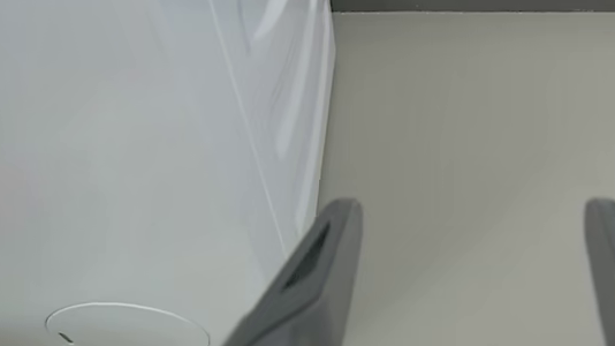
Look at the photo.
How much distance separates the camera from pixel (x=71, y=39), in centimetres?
28 cm
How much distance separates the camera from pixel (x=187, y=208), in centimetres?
36 cm
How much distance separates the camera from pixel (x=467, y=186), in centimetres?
65 cm
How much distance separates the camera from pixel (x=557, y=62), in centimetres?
78 cm
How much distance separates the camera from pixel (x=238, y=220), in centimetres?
37 cm
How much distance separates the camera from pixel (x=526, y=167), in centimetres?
66 cm
